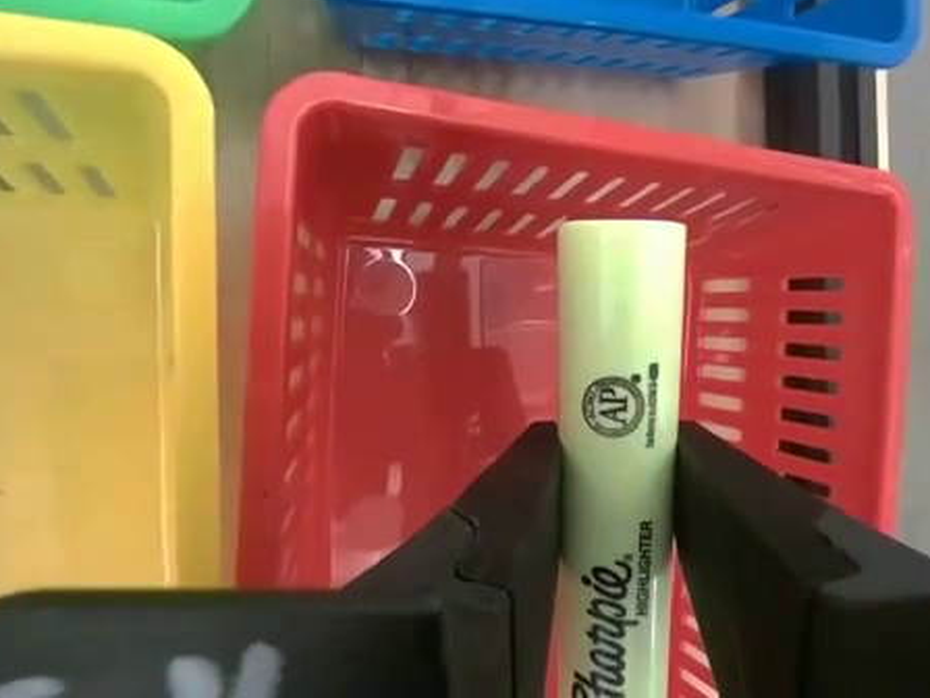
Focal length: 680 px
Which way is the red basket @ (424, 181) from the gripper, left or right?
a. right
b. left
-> b.
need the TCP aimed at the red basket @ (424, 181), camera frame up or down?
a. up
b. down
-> a.
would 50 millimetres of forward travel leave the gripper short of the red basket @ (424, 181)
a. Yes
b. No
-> b.
